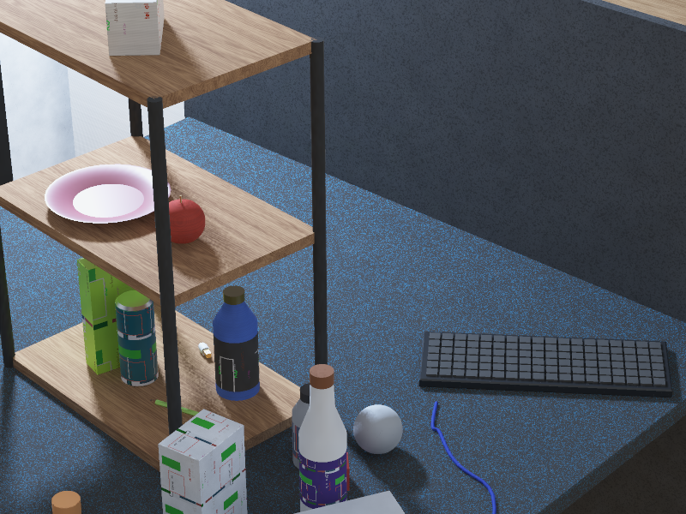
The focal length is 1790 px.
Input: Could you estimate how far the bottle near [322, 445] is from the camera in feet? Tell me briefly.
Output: That's 7.2 feet.
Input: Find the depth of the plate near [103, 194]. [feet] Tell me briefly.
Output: It's about 8.1 feet away.
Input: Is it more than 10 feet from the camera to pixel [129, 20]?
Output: nope
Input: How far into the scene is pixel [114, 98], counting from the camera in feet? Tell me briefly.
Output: Looks like 12.1 feet.
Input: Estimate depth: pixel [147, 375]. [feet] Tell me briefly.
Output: 8.3 feet from the camera.
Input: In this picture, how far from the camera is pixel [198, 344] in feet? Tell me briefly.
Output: That's 8.6 feet.
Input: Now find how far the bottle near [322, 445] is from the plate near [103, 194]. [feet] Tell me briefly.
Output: 1.7 feet
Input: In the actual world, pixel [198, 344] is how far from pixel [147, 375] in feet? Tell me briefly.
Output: Close to 0.4 feet.
